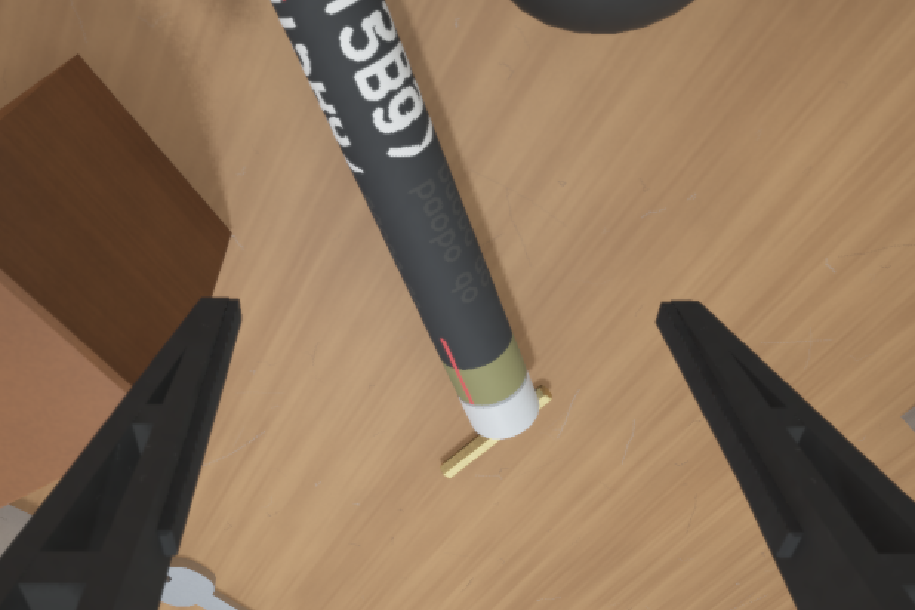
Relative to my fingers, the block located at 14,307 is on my left.
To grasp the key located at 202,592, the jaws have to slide left.
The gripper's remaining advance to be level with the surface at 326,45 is 29 millimeters.
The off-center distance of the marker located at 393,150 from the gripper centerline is 8 millimeters left.
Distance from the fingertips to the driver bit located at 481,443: 88 millimeters.
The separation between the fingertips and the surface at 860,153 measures 99 millimeters.
